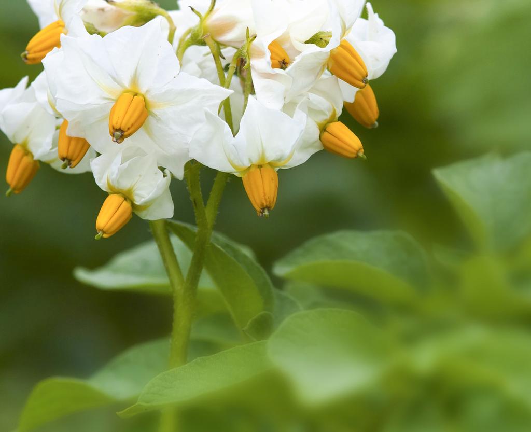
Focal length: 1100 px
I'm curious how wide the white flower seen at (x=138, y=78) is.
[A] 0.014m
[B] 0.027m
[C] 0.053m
[B] 0.027m
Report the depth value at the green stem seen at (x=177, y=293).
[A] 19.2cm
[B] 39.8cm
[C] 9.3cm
[A] 19.2cm
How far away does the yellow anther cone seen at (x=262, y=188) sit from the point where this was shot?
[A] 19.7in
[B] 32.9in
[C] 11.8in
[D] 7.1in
[D] 7.1in
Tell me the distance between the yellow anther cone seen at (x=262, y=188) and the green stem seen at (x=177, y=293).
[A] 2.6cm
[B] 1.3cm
[A] 2.6cm
